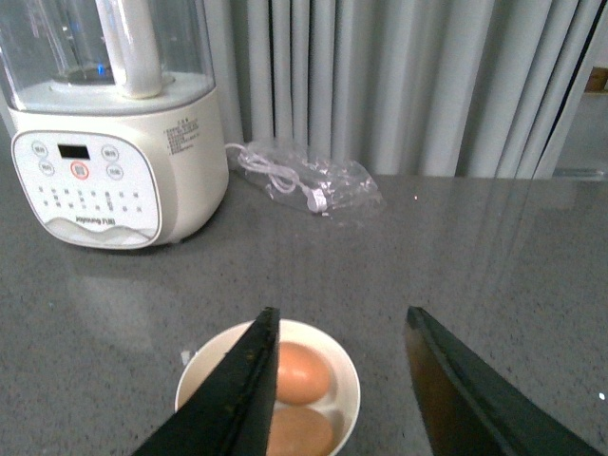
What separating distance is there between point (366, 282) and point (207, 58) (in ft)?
1.200

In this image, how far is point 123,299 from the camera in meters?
0.381

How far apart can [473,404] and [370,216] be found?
0.476 meters

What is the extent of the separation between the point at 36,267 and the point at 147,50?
10.67 inches

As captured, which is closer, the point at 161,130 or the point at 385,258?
the point at 161,130

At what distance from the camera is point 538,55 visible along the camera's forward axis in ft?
1.777

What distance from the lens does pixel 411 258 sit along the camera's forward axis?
447 mm

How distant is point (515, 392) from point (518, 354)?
1.008ft

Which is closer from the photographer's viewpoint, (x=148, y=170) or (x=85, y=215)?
(x=148, y=170)

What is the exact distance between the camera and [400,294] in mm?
393

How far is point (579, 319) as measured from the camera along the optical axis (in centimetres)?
36.3

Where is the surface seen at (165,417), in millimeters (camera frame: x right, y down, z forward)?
(-102, 136, 275)

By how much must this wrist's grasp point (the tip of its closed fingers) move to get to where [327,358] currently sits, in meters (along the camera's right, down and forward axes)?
(0.009, 0.070, 0.178)

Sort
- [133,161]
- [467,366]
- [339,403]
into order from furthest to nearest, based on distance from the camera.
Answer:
1. [133,161]
2. [339,403]
3. [467,366]

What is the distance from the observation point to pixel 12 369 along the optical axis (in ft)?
1.017

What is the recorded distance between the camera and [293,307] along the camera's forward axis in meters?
0.375

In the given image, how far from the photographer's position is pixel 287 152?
57.5 cm

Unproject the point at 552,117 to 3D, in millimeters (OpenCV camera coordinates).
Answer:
(392, -183, 594)

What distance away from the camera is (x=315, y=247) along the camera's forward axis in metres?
0.466

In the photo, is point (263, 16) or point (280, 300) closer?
point (280, 300)

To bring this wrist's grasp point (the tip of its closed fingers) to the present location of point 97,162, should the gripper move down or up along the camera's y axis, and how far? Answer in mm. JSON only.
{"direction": "up", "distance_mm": 91}

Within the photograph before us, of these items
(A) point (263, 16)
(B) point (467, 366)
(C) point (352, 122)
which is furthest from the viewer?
(C) point (352, 122)

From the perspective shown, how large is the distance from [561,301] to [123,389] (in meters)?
0.420

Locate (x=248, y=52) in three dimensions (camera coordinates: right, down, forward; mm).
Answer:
(-86, -273, 570)

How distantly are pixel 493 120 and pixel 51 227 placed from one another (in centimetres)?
64.3

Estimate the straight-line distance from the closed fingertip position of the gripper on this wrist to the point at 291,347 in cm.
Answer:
19.0

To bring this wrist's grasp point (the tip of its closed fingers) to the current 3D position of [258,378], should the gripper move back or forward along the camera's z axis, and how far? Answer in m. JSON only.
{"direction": "back", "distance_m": 0.023}
